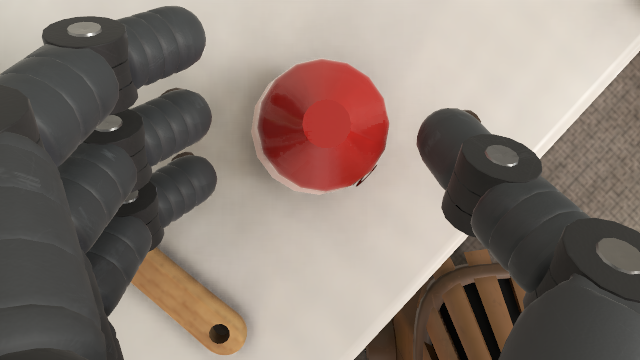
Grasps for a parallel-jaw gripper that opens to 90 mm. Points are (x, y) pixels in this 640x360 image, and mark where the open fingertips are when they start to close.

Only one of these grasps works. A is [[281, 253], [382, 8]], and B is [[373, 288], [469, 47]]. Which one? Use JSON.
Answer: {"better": "A", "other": "misses"}

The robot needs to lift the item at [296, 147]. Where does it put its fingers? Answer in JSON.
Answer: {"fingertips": [[271, 45], [366, 207]]}

